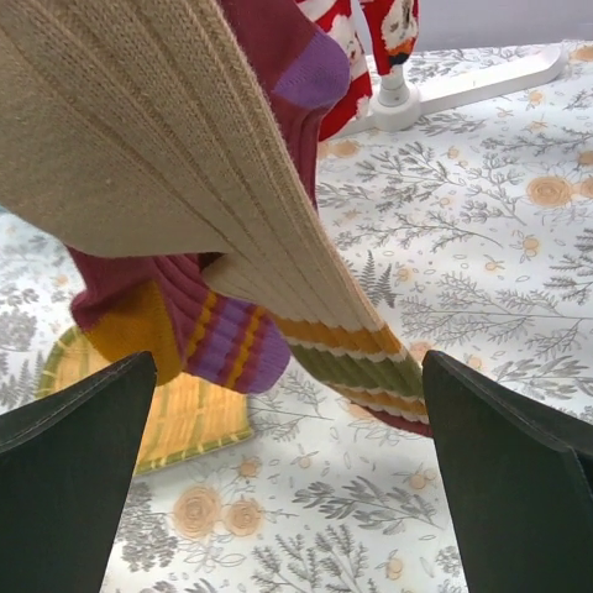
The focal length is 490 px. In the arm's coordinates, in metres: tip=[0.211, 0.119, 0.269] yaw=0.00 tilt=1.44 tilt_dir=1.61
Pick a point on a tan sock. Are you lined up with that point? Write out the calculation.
Tan sock: at (113, 120)
Where the gripper would land if lowered straight down: (385, 508)
Offset right in the picture ≈ -0.014 m
Offset up in the picture ≈ 0.021 m
Picture right, in the arm's axes = (cos(yaw), sin(yaw)) = (cos(0.00), sin(0.00)) = (1.000, 0.000)
Picture up, in the arm's axes = (-sin(yaw), cos(yaw)) = (0.000, 1.000)
Move = offset right · picture right + offset up · picture up = -0.014 · (1.000, 0.000) + 0.021 · (0.000, 1.000) = (-0.014, 0.021) m
New position = tip + move = (0.211, 0.119) + (-0.014, 0.021) = (0.197, 0.140) m
Distance to move = √((-0.014)² + 0.021²) = 0.025 m
Lined up (within 0.02 m)? 0.025 ≥ 0.02, so no
